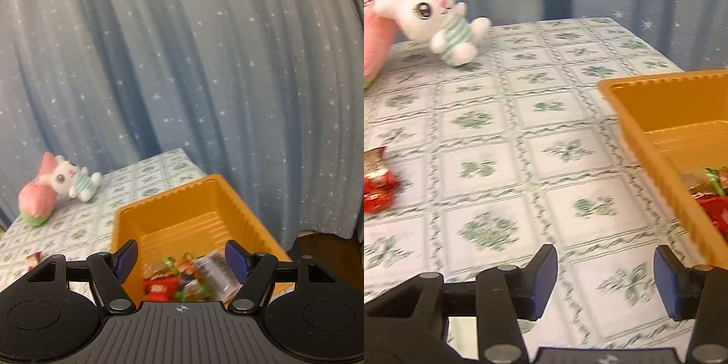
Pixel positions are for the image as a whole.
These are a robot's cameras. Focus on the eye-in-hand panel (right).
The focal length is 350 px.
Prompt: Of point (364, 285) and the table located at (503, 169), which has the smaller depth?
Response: point (364, 285)

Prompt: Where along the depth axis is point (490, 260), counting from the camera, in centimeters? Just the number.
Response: 30.0

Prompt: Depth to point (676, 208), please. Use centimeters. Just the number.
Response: 30.4

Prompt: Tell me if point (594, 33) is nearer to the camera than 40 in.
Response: yep

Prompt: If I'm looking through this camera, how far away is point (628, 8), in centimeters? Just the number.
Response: 79.0

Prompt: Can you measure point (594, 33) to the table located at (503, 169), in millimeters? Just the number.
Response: 442

